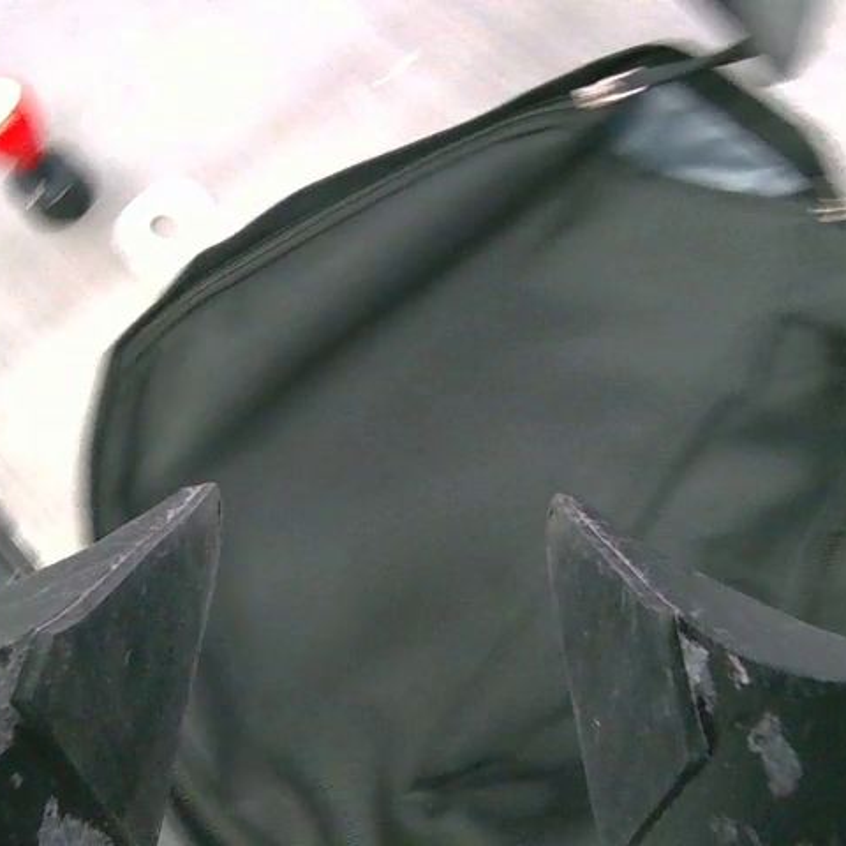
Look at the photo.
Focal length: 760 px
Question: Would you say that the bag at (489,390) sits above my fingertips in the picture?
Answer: Yes.

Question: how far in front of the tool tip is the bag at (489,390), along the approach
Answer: Approx. 0.122 meters.

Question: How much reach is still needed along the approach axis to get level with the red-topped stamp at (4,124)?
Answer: Approx. 0.259 meters.

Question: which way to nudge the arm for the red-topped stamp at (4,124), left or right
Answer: Left.

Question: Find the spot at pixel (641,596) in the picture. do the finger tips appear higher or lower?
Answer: Higher.

